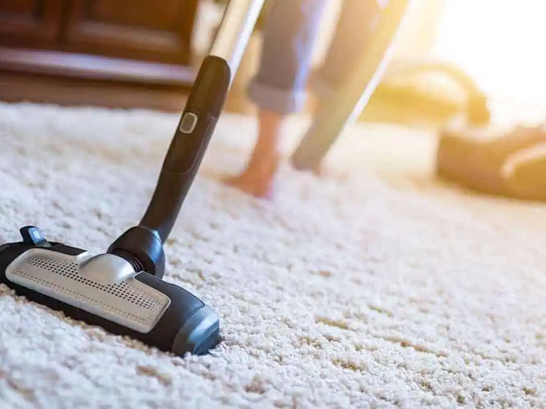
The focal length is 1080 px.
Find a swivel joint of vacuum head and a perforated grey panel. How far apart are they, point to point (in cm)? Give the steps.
Swivel joint of vacuum head: pixel (141, 250), depth ≈ 110.9 cm
Perforated grey panel: pixel (89, 292), depth ≈ 105.3 cm
Offset across the image ≈ 6.0 cm
Depth offset = 110.9 - 105.3 = 5.6 cm
Total distance = √(offset across the image² + depth offset²) = √(6.0² + 5.6²) = 8.2 cm
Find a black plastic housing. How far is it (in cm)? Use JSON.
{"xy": [166, 334], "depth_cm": 102.5}
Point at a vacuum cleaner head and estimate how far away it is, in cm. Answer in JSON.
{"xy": [103, 293], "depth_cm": 105.0}
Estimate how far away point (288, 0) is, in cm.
162.8
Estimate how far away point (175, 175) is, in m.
1.158
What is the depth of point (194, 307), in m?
1.046
